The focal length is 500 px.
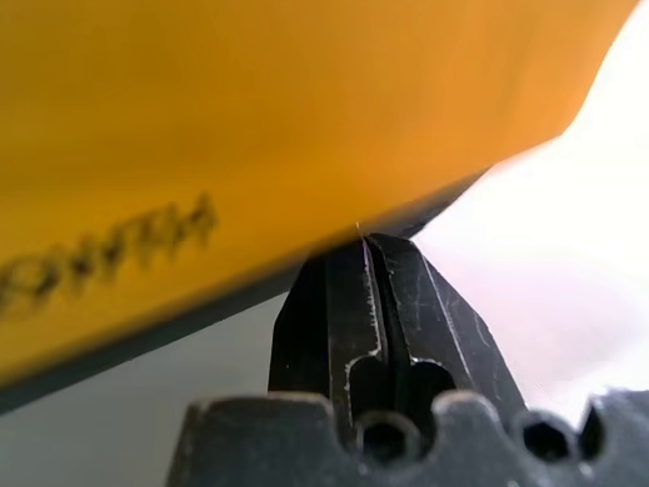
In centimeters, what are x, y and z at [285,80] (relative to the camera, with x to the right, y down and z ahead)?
(-0.5, -2.0, 6.1)

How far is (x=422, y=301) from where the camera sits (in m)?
0.071

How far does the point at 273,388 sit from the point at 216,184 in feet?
0.091

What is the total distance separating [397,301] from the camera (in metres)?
0.071

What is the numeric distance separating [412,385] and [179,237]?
3.6 centimetres

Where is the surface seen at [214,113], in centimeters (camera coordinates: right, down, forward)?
(-1.3, -1.6, 5.8)

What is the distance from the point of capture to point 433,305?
0.232ft

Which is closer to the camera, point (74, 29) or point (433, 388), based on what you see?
point (74, 29)

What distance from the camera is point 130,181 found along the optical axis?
5.7 cm

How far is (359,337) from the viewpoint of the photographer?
6.5 cm

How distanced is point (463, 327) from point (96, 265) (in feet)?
0.159

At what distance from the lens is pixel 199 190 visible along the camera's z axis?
0.064 m

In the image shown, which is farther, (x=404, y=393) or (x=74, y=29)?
(x=404, y=393)

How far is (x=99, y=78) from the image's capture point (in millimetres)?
48

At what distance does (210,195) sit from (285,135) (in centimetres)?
1.3

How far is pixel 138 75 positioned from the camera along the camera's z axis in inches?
1.96

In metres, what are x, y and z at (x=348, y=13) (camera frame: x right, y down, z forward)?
(0.003, -0.029, 0.061)

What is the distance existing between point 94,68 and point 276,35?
0.80 inches

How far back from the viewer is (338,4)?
59 millimetres

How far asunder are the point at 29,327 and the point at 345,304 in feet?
0.134
